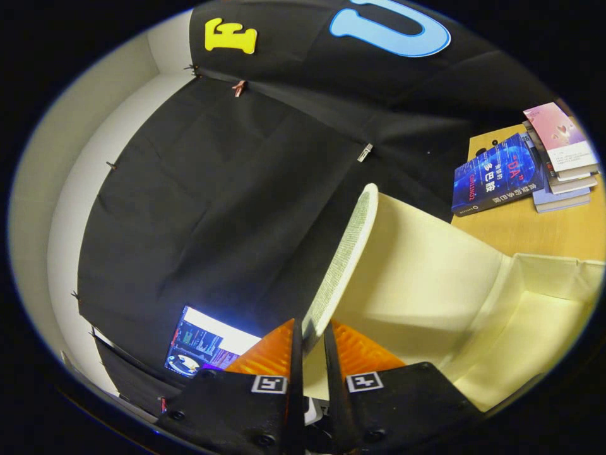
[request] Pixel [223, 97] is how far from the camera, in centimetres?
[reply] 76.8
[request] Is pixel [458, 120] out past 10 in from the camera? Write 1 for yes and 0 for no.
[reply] 1
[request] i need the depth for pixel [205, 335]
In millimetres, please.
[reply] 556
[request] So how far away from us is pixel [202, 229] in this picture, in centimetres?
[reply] 72.4
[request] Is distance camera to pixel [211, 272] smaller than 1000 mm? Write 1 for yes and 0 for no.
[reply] 1
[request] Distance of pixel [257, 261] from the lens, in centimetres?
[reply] 73.3
